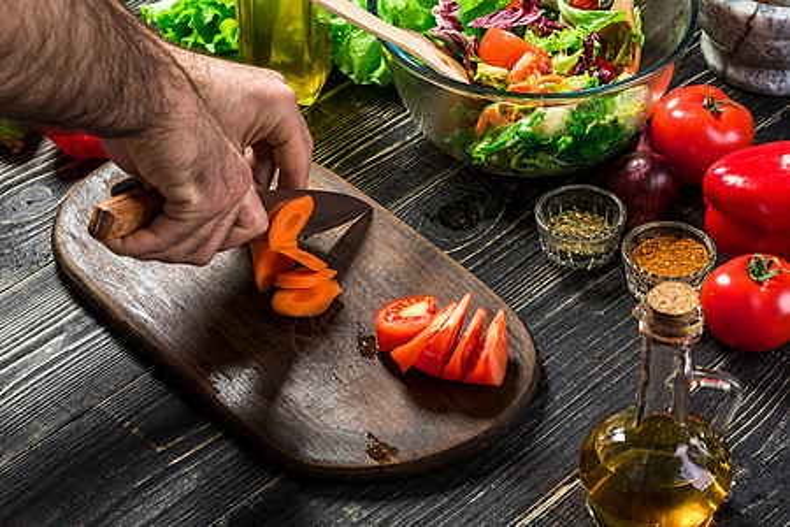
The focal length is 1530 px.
- how long is the thing, the ground spice in jar at pixel (x=671, y=255)
Answer in metres. Number only.
= 0.06
- Wider than 0.097 m? I mean the red onion.
= No
- Where along the depth axis is the tomato at pixel (x=699, y=129), counting from the camera in metres? Number only.
= 1.29
- Estimate the camera's range to the sliced tomato at pixel (x=443, y=341). Answer in metres. Number only.
= 1.13
- Give me a length estimate for the glass bowl at pixel (x=655, y=278). Answer in metres. Number only.
= 0.07
- I need the length of the sliced tomato at pixel (x=443, y=341). Answer in metres. Number only.
= 0.07
